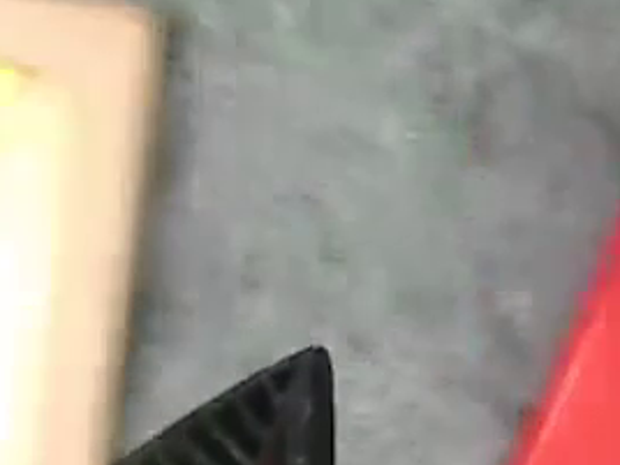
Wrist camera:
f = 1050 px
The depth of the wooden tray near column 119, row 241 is 14.9 cm.
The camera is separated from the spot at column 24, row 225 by 15.8 cm.
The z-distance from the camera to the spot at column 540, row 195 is 15.5 cm.
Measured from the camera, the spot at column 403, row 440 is 16.9 cm away.
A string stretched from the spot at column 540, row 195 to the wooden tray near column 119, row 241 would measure 6.2 cm.
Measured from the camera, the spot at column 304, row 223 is 15.8 cm away.
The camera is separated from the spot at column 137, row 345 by 16.5 cm.
